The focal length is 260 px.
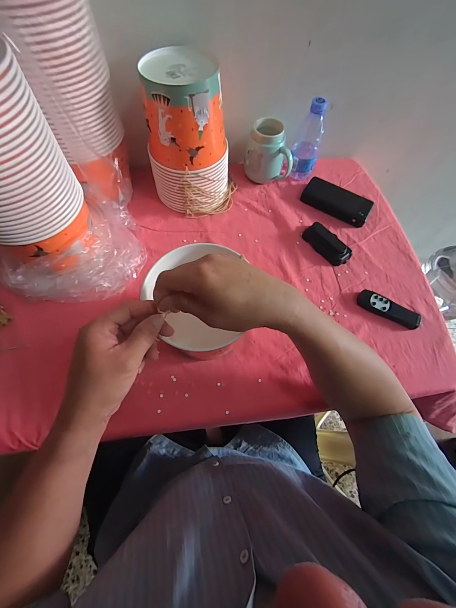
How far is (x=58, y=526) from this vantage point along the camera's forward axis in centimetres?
29.4

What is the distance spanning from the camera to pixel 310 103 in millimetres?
538

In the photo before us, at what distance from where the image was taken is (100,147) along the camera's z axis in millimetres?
448

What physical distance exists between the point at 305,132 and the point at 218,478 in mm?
695

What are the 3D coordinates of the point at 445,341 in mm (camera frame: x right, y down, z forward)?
(406, 70, 490)

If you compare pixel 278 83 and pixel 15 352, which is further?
pixel 278 83

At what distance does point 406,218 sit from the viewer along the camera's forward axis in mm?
1345

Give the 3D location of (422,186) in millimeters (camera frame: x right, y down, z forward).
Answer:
(926, -559, 1247)

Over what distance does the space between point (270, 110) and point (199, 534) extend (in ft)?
2.438

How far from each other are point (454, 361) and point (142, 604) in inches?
22.31

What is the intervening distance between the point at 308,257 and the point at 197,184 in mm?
275

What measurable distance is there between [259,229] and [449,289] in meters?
0.907

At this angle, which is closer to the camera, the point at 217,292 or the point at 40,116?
the point at 217,292

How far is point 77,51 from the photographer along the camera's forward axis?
35.6 cm

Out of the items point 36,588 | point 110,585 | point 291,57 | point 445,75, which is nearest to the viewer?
point 110,585

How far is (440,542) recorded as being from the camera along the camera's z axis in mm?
231

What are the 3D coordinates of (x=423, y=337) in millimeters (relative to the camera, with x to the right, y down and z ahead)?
(368, 64, 493)

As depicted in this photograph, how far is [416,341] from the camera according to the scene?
48.8 centimetres

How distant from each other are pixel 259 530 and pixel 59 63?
0.625 metres

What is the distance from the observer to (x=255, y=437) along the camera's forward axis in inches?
24.37

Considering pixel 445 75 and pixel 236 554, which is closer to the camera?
pixel 236 554

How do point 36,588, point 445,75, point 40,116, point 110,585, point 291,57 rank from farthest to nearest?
point 445,75
point 291,57
point 40,116
point 36,588
point 110,585

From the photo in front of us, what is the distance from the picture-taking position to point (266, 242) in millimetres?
570
